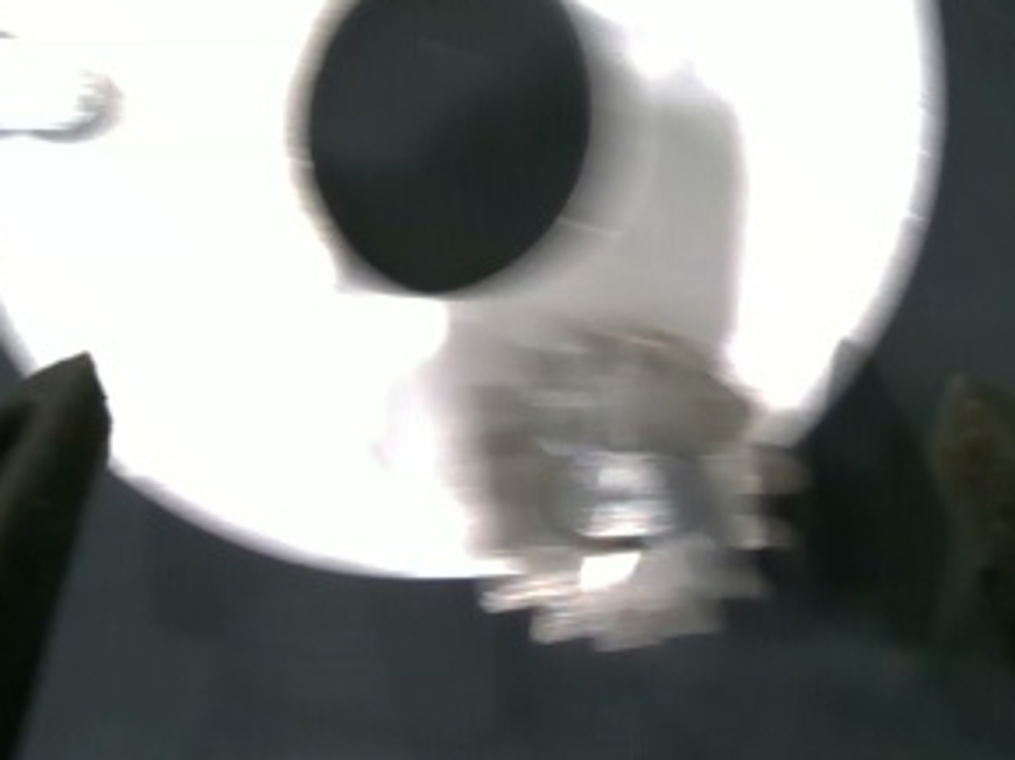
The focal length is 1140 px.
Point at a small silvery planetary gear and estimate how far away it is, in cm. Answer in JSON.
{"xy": [631, 485], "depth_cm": 15.2}
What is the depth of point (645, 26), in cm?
16.2
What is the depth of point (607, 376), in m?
0.161
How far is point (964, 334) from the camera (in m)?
0.178
